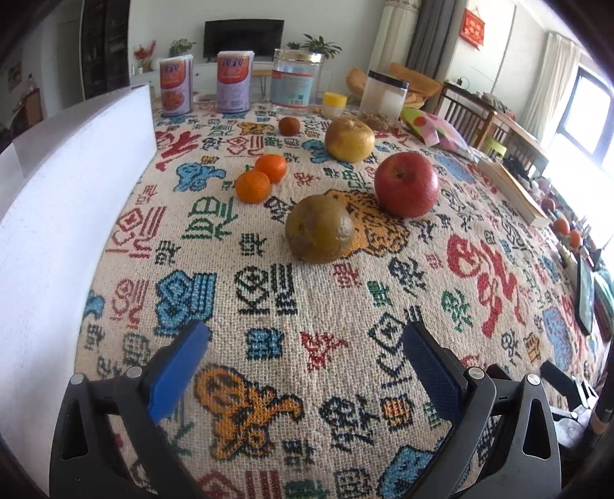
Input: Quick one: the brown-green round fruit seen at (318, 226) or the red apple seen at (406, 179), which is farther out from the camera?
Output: That's the red apple.
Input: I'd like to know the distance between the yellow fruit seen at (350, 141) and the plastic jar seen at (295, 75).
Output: 0.198 m
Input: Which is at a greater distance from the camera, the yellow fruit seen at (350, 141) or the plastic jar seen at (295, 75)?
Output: The plastic jar is the farther one.
